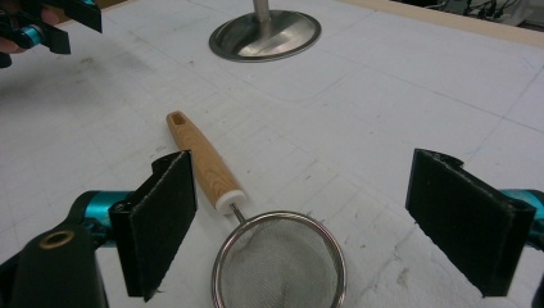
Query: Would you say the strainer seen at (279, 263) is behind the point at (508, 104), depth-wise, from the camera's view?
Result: No
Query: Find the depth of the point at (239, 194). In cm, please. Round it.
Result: 17 centimetres
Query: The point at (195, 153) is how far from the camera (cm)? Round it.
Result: 20 centimetres
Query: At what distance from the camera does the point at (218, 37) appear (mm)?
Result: 369 millimetres
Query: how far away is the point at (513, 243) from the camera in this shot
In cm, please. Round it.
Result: 6 centimetres
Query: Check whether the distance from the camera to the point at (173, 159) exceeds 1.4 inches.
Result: Yes
